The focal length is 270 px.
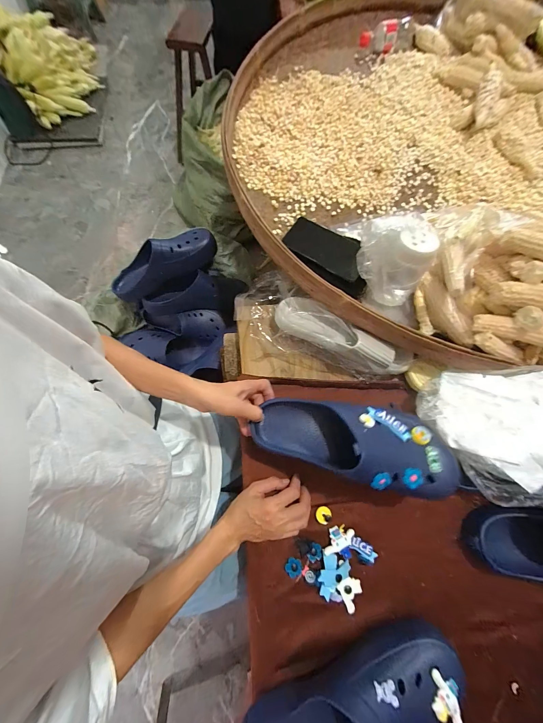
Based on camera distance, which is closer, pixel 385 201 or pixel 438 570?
pixel 438 570

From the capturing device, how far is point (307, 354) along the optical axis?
53.5 centimetres

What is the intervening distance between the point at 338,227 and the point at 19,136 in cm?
245.8

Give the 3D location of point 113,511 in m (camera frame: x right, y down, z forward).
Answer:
(-0.174, 0.166, 0.299)

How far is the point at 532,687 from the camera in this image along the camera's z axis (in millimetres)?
391

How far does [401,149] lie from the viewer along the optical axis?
2.254 ft

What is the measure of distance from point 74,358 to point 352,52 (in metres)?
1.217

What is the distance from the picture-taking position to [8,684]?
179mm

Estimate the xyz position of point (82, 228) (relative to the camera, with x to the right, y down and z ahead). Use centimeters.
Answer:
(-109.7, -76.9, 157.1)

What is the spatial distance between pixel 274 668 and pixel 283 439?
31.5cm

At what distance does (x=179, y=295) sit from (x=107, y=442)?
604 millimetres

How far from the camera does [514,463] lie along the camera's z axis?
1.335ft

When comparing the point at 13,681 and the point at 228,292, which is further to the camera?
the point at 228,292

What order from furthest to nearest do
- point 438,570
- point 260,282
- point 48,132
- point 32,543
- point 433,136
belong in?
point 48,132, point 433,136, point 260,282, point 438,570, point 32,543

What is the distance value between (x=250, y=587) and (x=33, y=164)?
2.705 meters

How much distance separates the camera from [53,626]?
205 millimetres

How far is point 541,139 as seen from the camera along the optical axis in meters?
0.713

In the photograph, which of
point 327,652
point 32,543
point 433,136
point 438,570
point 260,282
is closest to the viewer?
point 32,543

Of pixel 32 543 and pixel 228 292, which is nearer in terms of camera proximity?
pixel 32 543

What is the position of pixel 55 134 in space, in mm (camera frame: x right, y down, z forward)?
(-1481, -1563, 1863)

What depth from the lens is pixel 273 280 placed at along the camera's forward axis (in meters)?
0.597

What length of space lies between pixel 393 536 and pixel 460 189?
76.8 cm

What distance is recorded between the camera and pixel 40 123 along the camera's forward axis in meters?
1.815
